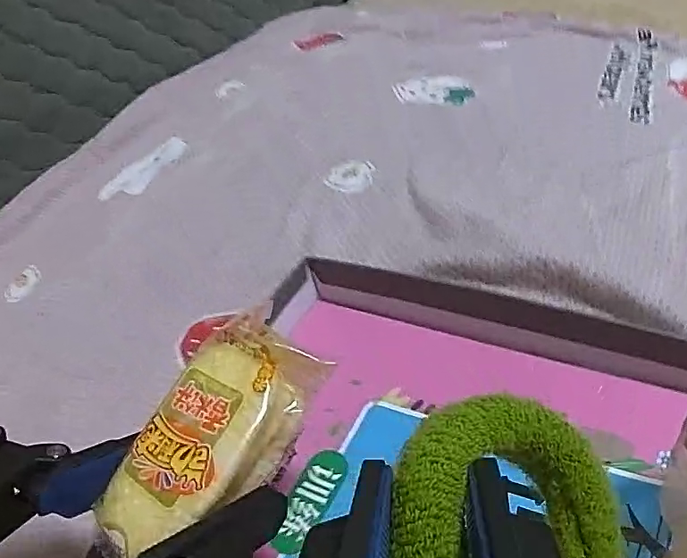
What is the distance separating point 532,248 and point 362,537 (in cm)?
23.1

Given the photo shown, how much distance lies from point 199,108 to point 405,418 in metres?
0.424

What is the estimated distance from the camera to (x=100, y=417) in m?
0.278

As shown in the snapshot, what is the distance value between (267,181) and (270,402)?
0.274 m

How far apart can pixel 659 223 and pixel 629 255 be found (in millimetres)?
40

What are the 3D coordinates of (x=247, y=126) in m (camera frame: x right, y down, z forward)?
(-0.090, -0.139, 0.485)

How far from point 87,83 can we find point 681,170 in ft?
2.222

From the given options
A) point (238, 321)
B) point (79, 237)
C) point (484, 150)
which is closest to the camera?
point (238, 321)

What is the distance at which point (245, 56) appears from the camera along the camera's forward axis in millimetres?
640

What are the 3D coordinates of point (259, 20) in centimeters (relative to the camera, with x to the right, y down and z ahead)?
(-15.4, -43.7, 85.3)

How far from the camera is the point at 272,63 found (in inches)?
23.67

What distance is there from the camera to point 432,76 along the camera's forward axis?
490 mm

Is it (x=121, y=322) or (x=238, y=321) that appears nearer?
(x=238, y=321)

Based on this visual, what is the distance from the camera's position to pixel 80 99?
635mm

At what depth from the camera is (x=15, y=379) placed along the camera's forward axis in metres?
0.312

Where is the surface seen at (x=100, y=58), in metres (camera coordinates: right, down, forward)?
(-0.334, -0.299, 0.647)

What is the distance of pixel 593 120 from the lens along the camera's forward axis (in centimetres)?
38.5

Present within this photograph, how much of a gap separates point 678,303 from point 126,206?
405 millimetres

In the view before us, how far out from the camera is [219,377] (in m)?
0.162

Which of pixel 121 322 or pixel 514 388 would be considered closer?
pixel 514 388

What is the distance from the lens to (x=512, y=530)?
85mm

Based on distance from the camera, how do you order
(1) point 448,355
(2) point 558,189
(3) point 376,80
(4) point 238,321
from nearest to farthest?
(4) point 238,321, (1) point 448,355, (2) point 558,189, (3) point 376,80

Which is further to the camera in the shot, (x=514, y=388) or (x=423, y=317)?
(x=423, y=317)
